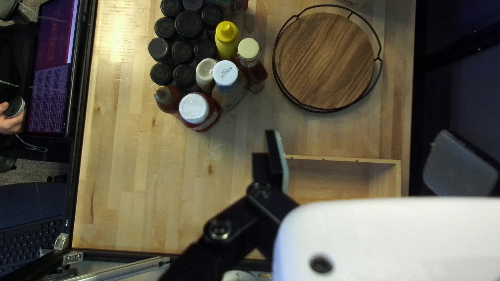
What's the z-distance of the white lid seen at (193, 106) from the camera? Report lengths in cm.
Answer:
49.4
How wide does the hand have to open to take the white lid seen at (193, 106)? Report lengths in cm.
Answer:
5.5
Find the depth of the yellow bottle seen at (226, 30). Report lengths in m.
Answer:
0.499
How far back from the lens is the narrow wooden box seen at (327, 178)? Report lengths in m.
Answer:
0.627
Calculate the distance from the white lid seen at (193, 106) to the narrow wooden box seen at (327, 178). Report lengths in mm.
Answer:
346
